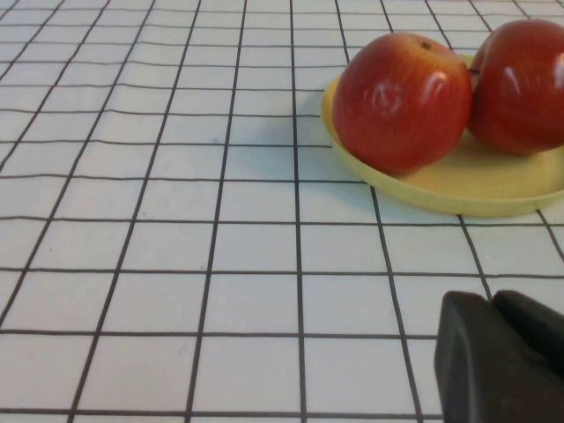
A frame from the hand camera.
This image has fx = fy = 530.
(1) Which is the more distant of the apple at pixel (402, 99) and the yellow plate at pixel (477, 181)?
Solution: The yellow plate.
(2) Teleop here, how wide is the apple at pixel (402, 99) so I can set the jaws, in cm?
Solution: 7.9 centimeters.
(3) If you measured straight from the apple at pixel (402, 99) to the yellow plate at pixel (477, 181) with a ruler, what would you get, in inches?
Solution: 3.3 inches.
